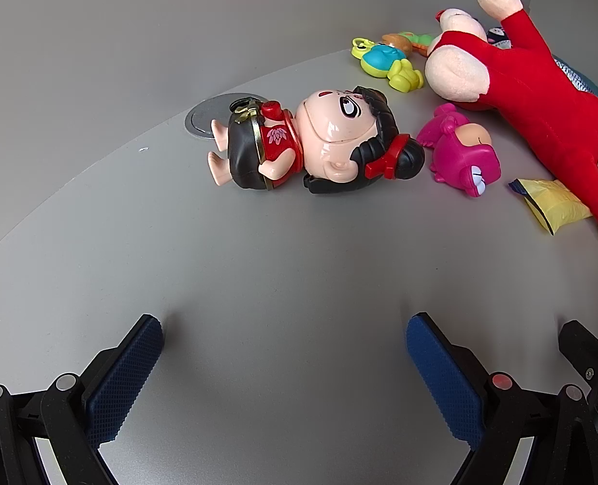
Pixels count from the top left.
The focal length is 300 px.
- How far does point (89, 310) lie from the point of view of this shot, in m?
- Roughly 0.114 meters.
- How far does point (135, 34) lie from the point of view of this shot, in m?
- Roughly 0.137 meters.
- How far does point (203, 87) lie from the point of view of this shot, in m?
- Roughly 0.204 meters.
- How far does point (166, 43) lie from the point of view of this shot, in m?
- Roughly 0.159 meters.
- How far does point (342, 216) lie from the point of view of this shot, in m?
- Roughly 0.148 meters.
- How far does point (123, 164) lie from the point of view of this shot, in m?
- Roughly 0.168 meters.
